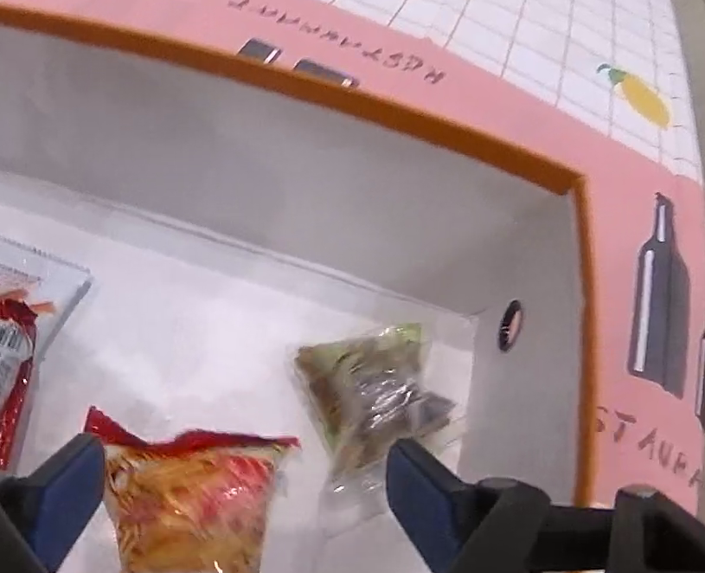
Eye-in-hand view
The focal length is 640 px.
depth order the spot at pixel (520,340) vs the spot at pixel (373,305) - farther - the spot at pixel (373,305)
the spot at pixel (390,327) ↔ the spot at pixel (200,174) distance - 117 mm
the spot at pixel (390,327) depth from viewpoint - 320 mm
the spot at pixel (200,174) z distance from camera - 289 mm
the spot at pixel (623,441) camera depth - 318 mm
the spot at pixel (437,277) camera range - 313 mm
